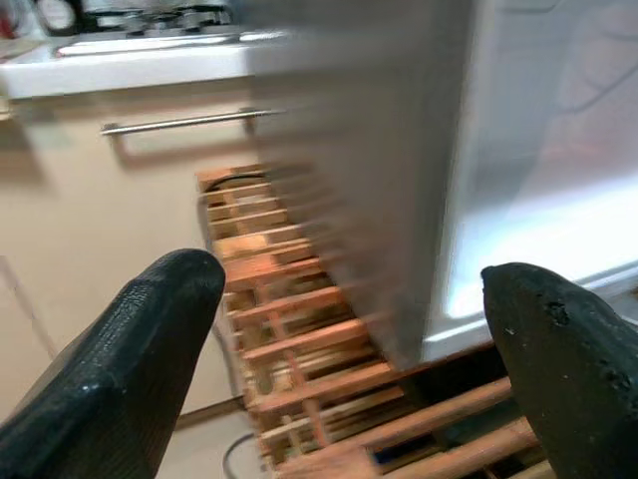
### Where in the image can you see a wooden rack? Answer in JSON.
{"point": [289, 289]}

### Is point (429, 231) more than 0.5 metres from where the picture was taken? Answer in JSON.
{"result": false}

